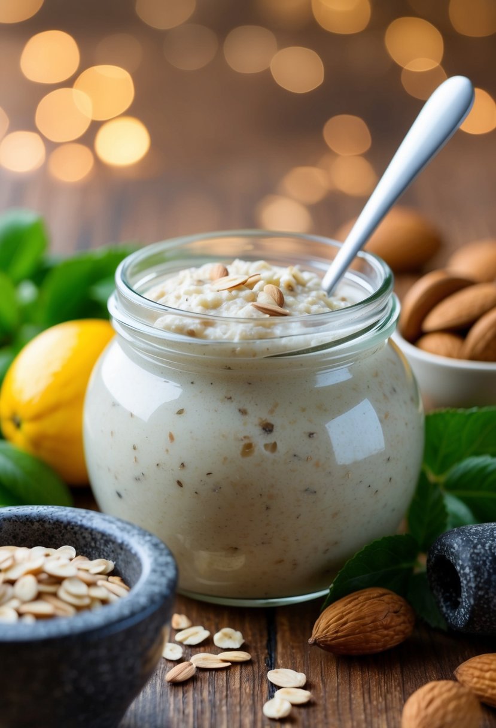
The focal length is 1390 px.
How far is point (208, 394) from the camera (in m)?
0.340
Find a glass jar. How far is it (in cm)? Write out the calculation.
Position in the image: (253, 423)
Edges: (189, 236), (314, 595)
Size in the image = √((314 - 189)² + (595 - 236)²) = 380 px
Actual size ≈ 9.4 cm
Depth = focal length × actual size / size in the image = 1390 × 9.4 / 380 = 34.4 cm
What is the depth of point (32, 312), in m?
0.468
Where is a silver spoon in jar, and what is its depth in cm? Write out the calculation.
Position in the image: (405, 165)
Edges: (324, 290), (466, 78)
Size in the image = √((466 - 324)² + (290 - 78)²) = 255 px
Actual size ≈ 6.6 cm
Depth = focal length × actual size / size in the image = 1390 × 6.6 / 255 = 36.0 cm
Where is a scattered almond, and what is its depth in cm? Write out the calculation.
Position in the image: (364, 623)
Edges: (308, 640), (413, 612)
Size in the image = √((413 - 308)² + (640 - 612)²) = 109 px
Actual size ≈ 2.6 cm
Depth = focal length × actual size / size in the image = 1390 × 2.6 / 109 = 33.2 cm
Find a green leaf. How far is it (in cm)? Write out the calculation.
Position in the image: (78, 285)
Edges: (40, 321), (128, 245)
Size in the image = √((128 - 40)² + (321 - 245)²) = 116 px
Actual size ≈ 3.8 cm
Depth = focal length × actual size / size in the image = 1390 × 3.8 / 116 = 45.5 cm
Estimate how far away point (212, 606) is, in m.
0.363
